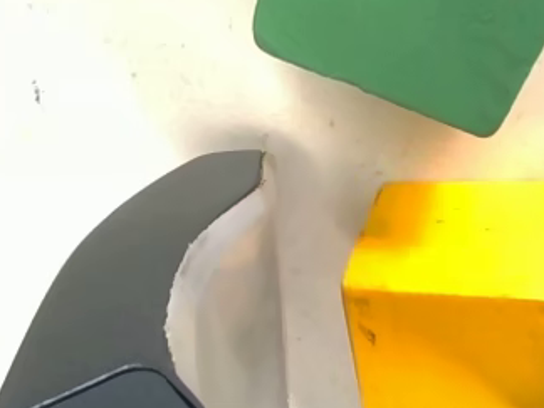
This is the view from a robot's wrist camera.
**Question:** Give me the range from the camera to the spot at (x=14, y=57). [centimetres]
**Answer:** 17.1 cm

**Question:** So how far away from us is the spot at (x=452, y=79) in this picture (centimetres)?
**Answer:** 9.5 cm

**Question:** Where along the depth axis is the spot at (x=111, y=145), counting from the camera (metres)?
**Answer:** 0.175 m

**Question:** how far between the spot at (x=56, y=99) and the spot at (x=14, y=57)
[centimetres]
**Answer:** 1.5 cm

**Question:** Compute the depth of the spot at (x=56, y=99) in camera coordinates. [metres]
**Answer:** 0.173 m

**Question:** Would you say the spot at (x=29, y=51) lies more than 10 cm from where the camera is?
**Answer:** yes

